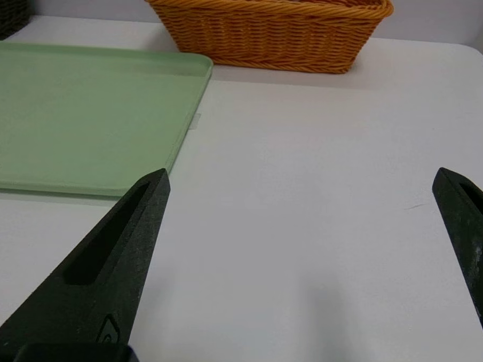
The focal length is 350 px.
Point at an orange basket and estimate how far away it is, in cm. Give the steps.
Location: (306, 35)
Edges: (172, 36), (369, 36)
Size in the image = 369 - 172 = 197 px
True size ≈ 23.9 cm
Distance from the camera = focal length * true size / size in the image = 350 * 23.9 / 197 = 42.5 cm
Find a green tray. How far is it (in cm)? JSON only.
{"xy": [57, 119], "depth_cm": 33.6}
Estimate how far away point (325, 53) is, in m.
0.423
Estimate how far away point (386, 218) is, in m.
0.261
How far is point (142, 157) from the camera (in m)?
0.299
